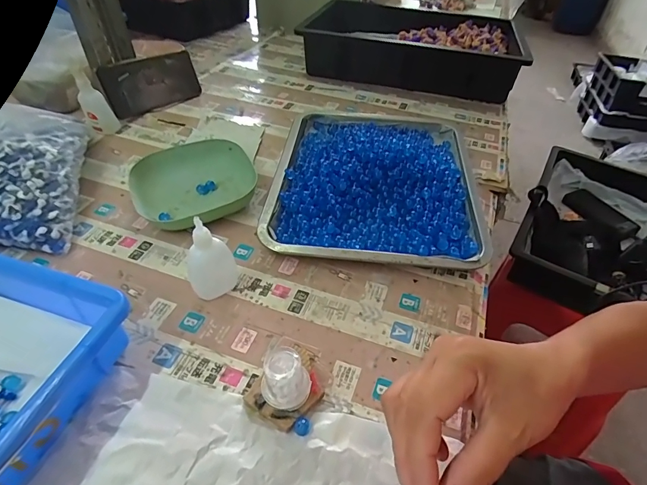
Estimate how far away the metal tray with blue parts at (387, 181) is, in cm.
51.6
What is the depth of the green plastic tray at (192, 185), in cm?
49.3
